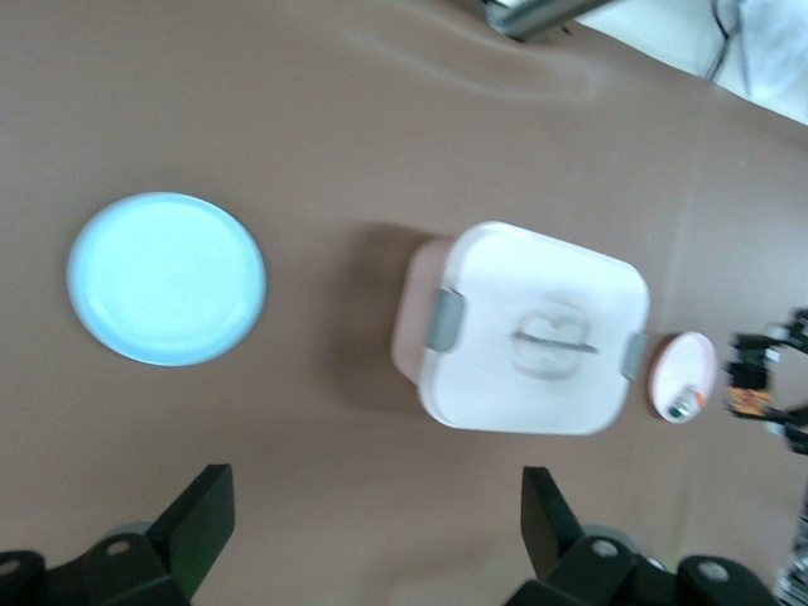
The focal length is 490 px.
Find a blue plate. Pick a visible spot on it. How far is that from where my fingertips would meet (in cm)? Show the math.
Where the fingertips would meet: pixel (377, 493), depth ≈ 16.4 cm
Blue plate: pixel (167, 274), depth ≈ 52.9 cm
Ahead = object depth - fingertip depth = 52.9 - 16.4 = 36.5 cm
Right of the fingertips ≈ -25.1 cm
Down from the fingertips ≈ -9.9 cm
Distance = √(ahead² + right² + down²) = √(36.5² + (-25.1)² + (-9.9)²) = 45.4 cm
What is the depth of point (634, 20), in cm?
76.5
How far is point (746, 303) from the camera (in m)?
1.05
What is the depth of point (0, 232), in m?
0.46
